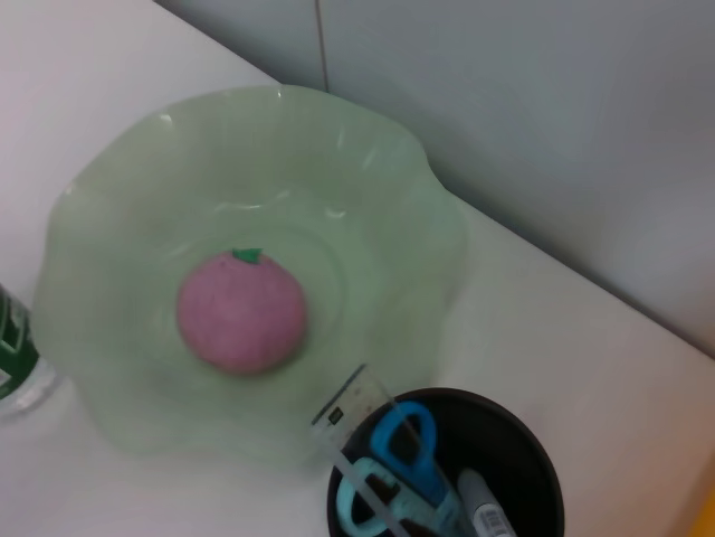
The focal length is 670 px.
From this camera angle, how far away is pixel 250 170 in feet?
1.334

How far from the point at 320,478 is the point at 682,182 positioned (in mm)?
223

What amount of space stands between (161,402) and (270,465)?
0.064 m

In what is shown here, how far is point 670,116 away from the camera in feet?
0.945

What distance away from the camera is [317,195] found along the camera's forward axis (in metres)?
0.410

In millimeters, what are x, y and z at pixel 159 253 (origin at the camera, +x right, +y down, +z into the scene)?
(-118, -10, 390)

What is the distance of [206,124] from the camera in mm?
387

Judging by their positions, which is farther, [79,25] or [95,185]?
[79,25]

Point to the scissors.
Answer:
[404, 451]

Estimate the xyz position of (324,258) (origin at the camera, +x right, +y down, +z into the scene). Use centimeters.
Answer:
(-2.4, -0.7, 39.8)

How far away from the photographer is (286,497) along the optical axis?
0.339 metres

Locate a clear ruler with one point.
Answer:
(360, 405)

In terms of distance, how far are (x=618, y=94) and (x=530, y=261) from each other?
0.124 meters

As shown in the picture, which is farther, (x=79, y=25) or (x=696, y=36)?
(x=79, y=25)

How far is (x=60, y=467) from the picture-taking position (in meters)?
0.349

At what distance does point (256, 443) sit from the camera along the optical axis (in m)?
0.352

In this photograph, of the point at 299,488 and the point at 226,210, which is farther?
the point at 226,210

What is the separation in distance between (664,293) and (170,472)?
0.278 m

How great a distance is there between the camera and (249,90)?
38.8cm
